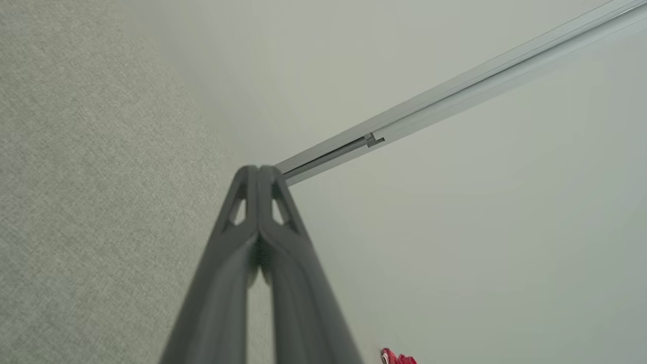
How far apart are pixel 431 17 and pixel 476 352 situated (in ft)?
3.05

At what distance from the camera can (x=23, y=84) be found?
18.8 centimetres

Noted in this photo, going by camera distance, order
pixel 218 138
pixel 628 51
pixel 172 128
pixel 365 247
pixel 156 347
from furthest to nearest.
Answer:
pixel 365 247
pixel 628 51
pixel 218 138
pixel 172 128
pixel 156 347

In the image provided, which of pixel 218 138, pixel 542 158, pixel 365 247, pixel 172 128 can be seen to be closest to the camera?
pixel 172 128

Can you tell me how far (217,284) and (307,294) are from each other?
17 millimetres

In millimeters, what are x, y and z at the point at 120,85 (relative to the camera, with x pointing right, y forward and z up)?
(-165, 274, 79)

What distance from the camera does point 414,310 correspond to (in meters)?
1.04

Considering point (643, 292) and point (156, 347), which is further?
point (643, 292)

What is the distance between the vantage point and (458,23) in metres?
0.65

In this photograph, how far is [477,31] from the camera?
0.66m

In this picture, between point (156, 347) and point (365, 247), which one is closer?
point (156, 347)

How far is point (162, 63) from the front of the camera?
1.181 feet

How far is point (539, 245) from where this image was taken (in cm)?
92.1

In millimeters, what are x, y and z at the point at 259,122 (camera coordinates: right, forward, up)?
(-131, 738, 124)

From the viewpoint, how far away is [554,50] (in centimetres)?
68.9

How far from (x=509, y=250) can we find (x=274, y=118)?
2.061ft

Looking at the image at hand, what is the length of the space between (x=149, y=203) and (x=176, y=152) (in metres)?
0.07

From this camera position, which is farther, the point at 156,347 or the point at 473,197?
the point at 473,197

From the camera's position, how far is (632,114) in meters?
0.75

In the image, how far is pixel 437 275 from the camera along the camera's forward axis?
969 millimetres

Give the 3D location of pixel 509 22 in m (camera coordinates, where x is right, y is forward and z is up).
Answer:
(0.319, 0.655, 0.276)

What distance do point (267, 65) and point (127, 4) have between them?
1.134ft

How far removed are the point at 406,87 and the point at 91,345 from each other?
0.66 meters
